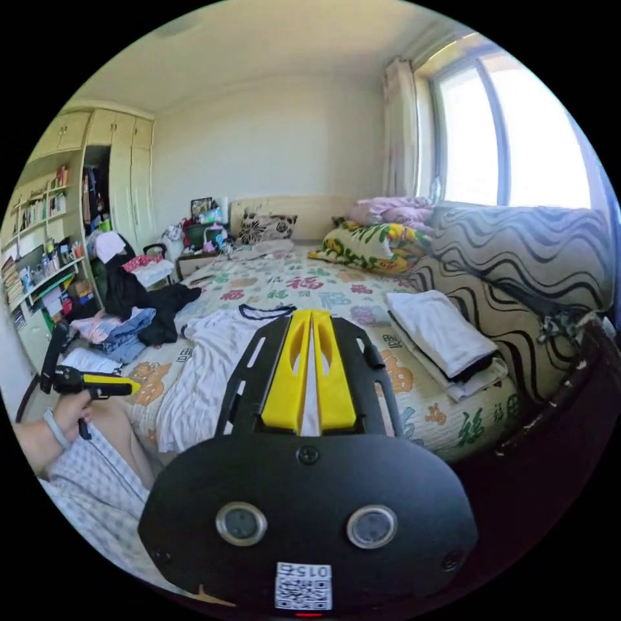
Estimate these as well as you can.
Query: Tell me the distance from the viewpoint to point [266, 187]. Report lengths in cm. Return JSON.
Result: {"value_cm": 186.0}
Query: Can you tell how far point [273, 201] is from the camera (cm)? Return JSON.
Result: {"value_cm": 190.2}
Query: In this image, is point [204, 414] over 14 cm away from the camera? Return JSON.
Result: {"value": true}
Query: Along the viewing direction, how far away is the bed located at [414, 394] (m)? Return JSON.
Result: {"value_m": 0.371}
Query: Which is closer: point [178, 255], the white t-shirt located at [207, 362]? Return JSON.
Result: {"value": "white t-shirt located at [207, 362]"}
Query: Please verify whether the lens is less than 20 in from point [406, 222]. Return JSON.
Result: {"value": false}
